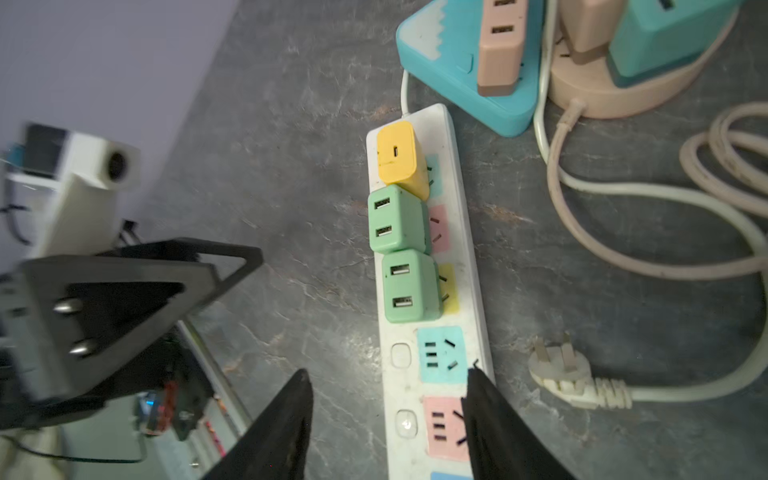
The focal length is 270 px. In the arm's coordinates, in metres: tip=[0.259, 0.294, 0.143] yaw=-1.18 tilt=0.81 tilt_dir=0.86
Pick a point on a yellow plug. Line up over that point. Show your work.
Yellow plug: pixel (401, 157)
Going straight down, the gripper lands at: (450, 349)
Error right in the picture ≈ -0.016 m
Error up in the picture ≈ 0.118 m
Picture right, in the arm's axes = (cos(yaw), sin(yaw)) = (cos(-1.18), sin(-1.18)) = (0.381, -0.925)
Picture up, in the arm's axes = (-sin(yaw), cos(yaw)) = (0.925, 0.381)
Move = error right × picture right + error up × picture up = -0.016 × (0.381, -0.925) + 0.118 × (0.925, 0.381) = (0.103, 0.060) m
New position = tip + move = (0.259, 0.294) + (0.103, 0.060) = (0.362, 0.354) m
Distance to move = √(0.103² + 0.060²) = 0.119 m
Lined up before moving (within 0.02 m)? 0.119 ≥ 0.02, so no
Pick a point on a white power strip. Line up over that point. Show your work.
White power strip: pixel (425, 362)
Going straight down, the gripper lands at: (450, 349)
Error right in the picture ≈ -0.019 m
Error up in the picture ≈ -0.009 m
Picture right, in the arm's axes = (cos(yaw), sin(yaw)) = (cos(-1.18), sin(-1.18)) = (0.381, -0.925)
Picture up, in the arm's axes = (-sin(yaw), cos(yaw)) = (0.925, 0.381)
Move = error right × picture right + error up × picture up = -0.019 × (0.381, -0.925) + (-0.009) × (0.925, 0.381) = (-0.016, 0.014) m
New position = tip + move = (0.259, 0.294) + (-0.016, 0.014) = (0.243, 0.308) m
Distance to move = √((-0.016)² + 0.014²) = 0.021 m
Lined up before moving (within 0.02 m)? 0.021 ≥ 0.02, so no
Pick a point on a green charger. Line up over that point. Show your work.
Green charger: pixel (398, 227)
Going straight down, the gripper lands at: (450, 349)
Error right in the picture ≈ -0.018 m
Error up in the picture ≈ 0.072 m
Picture right, in the arm's axes = (cos(yaw), sin(yaw)) = (cos(-1.18), sin(-1.18)) = (0.381, -0.925)
Picture up, in the arm's axes = (-sin(yaw), cos(yaw)) = (0.925, 0.381)
Move = error right × picture right + error up × picture up = -0.018 × (0.381, -0.925) + 0.072 × (0.925, 0.381) = (0.060, 0.044) m
New position = tip + move = (0.259, 0.294) + (0.060, 0.044) = (0.319, 0.338) m
Distance to move = √(0.060² + 0.044²) = 0.074 m
Lined up before moving (within 0.02 m)? 0.074 ≥ 0.02, so no
